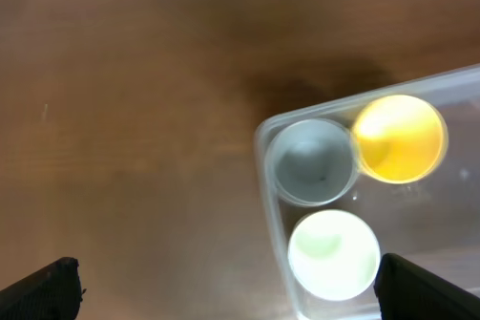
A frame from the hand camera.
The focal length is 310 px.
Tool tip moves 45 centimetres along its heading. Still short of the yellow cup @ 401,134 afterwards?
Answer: No
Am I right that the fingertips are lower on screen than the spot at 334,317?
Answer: No
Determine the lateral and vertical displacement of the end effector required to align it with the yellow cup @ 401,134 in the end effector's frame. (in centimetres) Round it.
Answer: Right by 18 centimetres / down by 4 centimetres
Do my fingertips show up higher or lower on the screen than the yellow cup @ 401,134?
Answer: Lower
